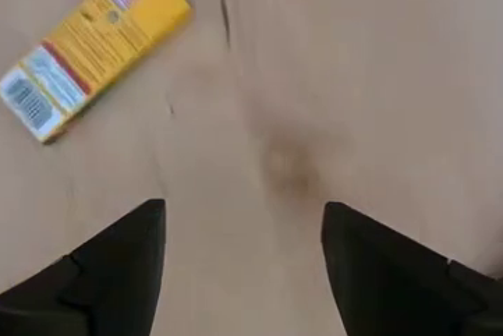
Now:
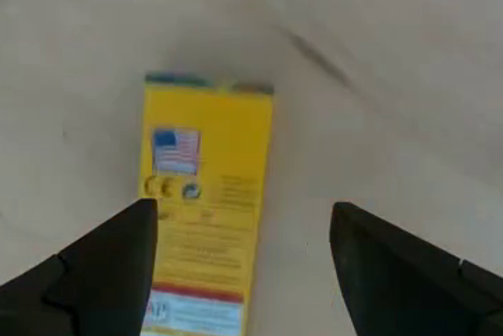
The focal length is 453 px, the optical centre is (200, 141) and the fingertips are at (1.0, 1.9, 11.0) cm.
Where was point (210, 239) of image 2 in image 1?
[99, 48]
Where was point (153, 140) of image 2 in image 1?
out of view
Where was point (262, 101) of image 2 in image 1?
[183, 1]
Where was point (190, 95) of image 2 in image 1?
out of view
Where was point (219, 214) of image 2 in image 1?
[115, 39]
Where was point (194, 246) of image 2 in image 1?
[89, 45]
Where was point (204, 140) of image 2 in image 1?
out of view
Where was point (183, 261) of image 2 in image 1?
[77, 47]
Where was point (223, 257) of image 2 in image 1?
[98, 62]
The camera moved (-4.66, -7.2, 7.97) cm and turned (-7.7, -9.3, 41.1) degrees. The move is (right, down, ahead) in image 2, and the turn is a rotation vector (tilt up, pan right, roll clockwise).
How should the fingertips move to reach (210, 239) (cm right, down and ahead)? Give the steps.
Same point in image 1: (99, 48)
Lens distortion: small
Corrected for the turn = (99, 48) rotated by (7.7, 9.3, -41.1) degrees = (110, 57)
Disparity in y = 57 - 239 = -182 px
Pixels from centre = 57 - 141 = -84 px
Depth = (focal length * move down - pixels from centre * move ahead) / disparity = (453 * (-7.2) - (-84) * 7.97) / (-182) = (-3261.6 - (-669.48)) / (-182) = -2592.12 / (-182) = 14.2 cm
Right of the camera = (x - centre x) * depth / focal length = (210 - 200) * 14.2 / 453 = 0.3 cm
Down from the camera = (y - centre y) * depth / focal length = (239 - 141) * 14.2 / 453 = 3.1 cm
Offset = (right, down, depth) - fingertips = (0.3, 3.1, 14.2) - (1.0, 1.9, 11.0) = (-0.7, 1.2, 3.2) cm
Is that point where the fingertips would close? no
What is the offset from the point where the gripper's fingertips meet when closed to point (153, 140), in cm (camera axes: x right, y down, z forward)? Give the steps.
Same point in image 1: out of view, so can't triangulate
Depth ~ 13.7 cm
Right of the camera = (x - centre x) * depth / focal length = (153 - 200) * 13.7 / 453 = -1.4 cm
Down from the camera = (y - centre y) * depth / focal length = (140 - 141) * 13.7 / 453 = 0.0 cm
Offset = (right, down, depth) - fingertips = (-1.4, 0.0, 13.7) - (1.0, 1.9, 11.0) = (-2.4, -1.9, 2.7) cm
Is that point where the fingertips would close? no
